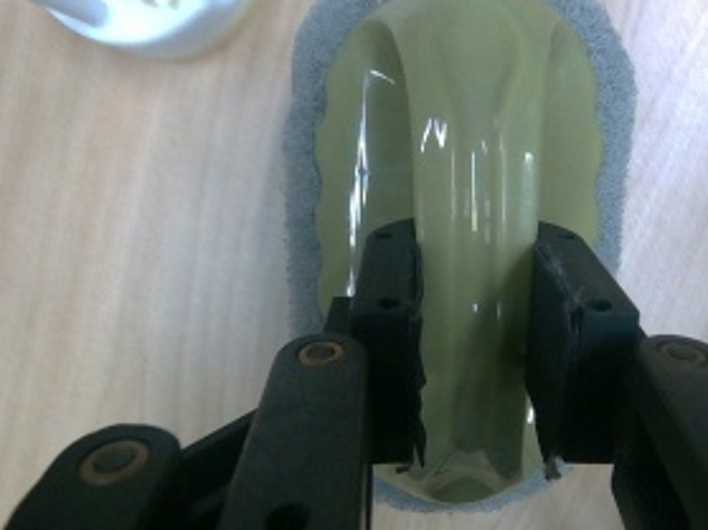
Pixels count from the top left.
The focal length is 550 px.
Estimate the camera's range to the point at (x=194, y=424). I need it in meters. ~0.214 m
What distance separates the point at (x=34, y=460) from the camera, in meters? ~0.232 m
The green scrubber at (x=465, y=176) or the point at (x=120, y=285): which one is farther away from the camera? the point at (x=120, y=285)
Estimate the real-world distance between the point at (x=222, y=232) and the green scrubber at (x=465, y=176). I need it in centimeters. ~12.3 cm
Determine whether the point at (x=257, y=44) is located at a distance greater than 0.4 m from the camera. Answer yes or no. no
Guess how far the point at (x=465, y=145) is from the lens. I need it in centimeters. ~9.1 cm
